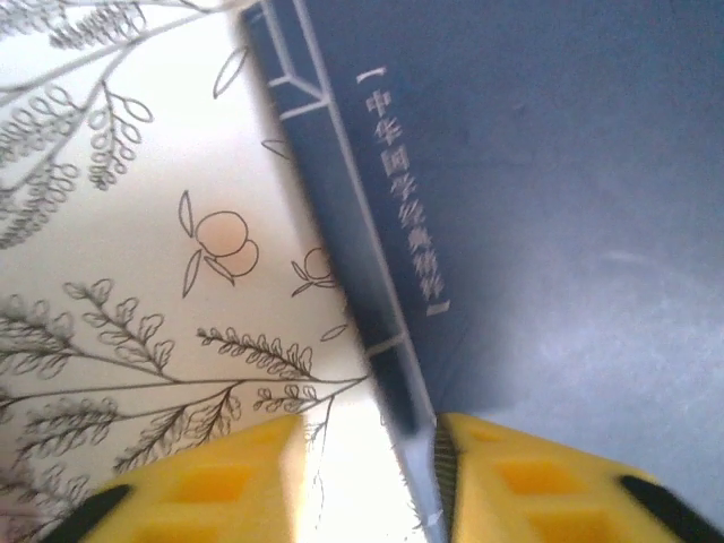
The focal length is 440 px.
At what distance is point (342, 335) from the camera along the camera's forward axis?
0.10 metres

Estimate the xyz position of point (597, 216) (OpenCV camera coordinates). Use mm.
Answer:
(53, -13, 100)

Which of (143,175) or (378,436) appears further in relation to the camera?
(378,436)

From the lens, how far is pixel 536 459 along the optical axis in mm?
70

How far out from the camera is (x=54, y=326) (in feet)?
0.25

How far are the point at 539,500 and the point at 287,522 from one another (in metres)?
0.04

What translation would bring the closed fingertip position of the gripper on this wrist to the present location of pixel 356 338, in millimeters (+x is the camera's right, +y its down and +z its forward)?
(-4, -19, 6)

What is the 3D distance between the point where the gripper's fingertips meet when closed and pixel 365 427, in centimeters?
1.2

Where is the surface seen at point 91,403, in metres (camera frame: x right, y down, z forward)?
(-0.052, 0.025, 0.082)

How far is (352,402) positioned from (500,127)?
0.226 ft

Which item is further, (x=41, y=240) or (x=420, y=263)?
(x=420, y=263)

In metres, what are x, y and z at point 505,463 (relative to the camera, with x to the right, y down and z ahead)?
(0.022, 0.031, 0.070)

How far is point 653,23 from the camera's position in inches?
3.64

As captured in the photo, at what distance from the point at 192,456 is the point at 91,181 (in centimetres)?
5.0

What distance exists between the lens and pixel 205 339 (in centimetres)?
8.8

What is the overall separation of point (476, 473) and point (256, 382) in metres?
0.05

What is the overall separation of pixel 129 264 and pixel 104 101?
28 mm

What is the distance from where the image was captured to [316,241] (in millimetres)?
92

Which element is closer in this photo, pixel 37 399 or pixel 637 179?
pixel 37 399

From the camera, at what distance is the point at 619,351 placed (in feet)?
0.36

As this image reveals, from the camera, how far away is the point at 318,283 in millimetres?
94

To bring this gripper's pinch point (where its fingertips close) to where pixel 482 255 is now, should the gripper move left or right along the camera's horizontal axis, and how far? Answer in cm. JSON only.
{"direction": "right", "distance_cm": 2.4}

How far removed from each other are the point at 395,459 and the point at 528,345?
0.04 meters

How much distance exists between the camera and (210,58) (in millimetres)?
78

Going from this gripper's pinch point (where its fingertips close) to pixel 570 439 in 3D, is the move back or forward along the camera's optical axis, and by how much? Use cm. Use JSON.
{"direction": "forward", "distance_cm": 2.1}
